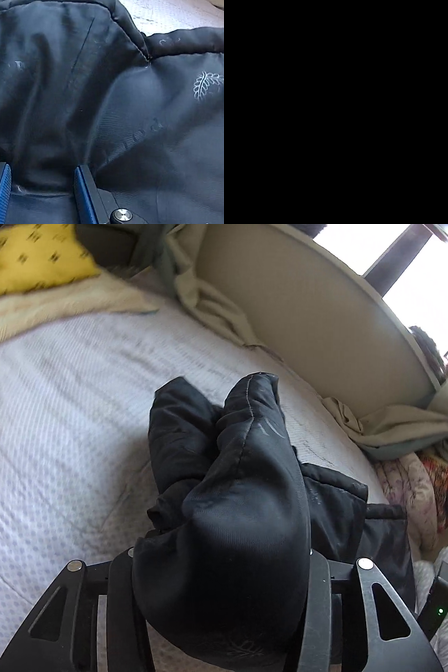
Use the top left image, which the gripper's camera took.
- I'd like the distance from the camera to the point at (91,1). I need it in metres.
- around 0.15 m
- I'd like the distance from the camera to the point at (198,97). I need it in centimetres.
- around 14 cm
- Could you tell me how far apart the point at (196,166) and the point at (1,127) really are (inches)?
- around 4 in
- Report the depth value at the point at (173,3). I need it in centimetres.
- around 46 cm
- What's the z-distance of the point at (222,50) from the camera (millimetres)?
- around 178 mm
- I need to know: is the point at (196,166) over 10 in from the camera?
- no
